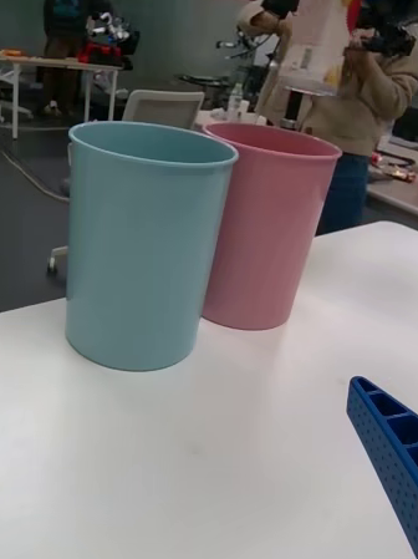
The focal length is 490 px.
Where along the depth axis is the pink bin at pixel <265, 229>, counting from the camera, in inches? Tell me briefly.
Answer:
Maybe 20.0 inches.
What's the camera's distance to the surface at <137, 209>, in inches? Answer in a sentence.
Answer:
The depth is 14.9 inches.
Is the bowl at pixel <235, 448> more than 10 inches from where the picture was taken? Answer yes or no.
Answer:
I'd need a view that shows the bowl, and this one doesn't.
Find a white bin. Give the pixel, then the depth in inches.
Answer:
I don't see a white bin.
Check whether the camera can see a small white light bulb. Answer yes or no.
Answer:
no
